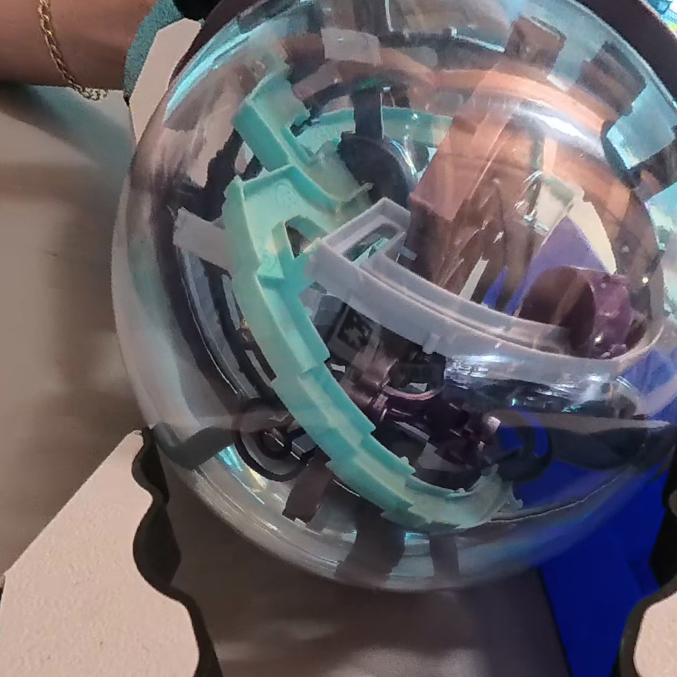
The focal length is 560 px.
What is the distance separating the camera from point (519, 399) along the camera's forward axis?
106mm

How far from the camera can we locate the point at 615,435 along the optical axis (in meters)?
0.110

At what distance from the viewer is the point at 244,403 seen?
11.6cm

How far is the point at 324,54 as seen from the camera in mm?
127

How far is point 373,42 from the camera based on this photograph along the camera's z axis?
125 millimetres

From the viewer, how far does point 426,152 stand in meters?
0.117

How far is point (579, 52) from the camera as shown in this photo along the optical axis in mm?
122

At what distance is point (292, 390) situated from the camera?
107mm
